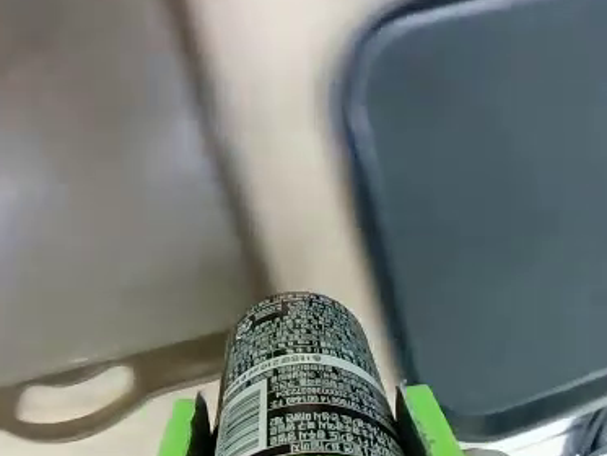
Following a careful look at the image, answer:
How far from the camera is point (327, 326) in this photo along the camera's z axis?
0.159 metres

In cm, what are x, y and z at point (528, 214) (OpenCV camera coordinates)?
(12.7, -0.9, 31.7)

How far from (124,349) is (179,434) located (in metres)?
0.229

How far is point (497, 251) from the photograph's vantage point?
1.055 feet

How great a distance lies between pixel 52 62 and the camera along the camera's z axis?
0.976 ft

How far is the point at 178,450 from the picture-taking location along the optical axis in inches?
4.57

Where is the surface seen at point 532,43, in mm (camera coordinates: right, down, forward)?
(125, -102, 296)

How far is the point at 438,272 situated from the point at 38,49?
0.258m

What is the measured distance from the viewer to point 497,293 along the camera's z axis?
0.327 meters

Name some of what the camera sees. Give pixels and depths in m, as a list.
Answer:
- Pepsi can [301,385]: 0.129 m

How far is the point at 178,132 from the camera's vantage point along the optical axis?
307 millimetres

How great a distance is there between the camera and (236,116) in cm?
30.7

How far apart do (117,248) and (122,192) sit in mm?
32

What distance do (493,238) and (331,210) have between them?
94mm

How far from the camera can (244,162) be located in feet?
1.023
